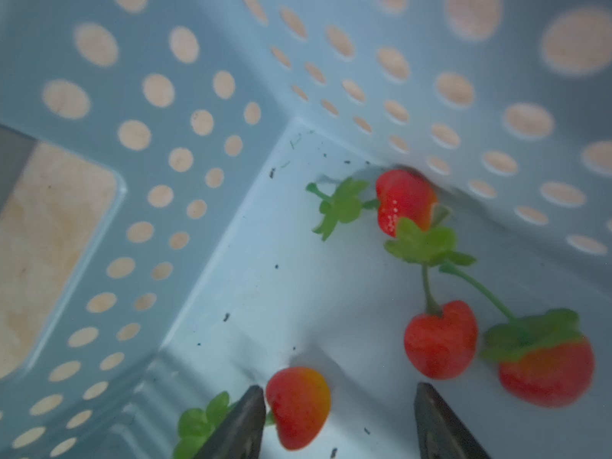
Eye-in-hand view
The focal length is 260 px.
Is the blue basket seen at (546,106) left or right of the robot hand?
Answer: right
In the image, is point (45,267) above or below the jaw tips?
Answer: above
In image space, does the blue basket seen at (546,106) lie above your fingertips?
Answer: yes
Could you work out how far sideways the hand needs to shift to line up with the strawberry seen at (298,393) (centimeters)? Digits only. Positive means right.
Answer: -1.7
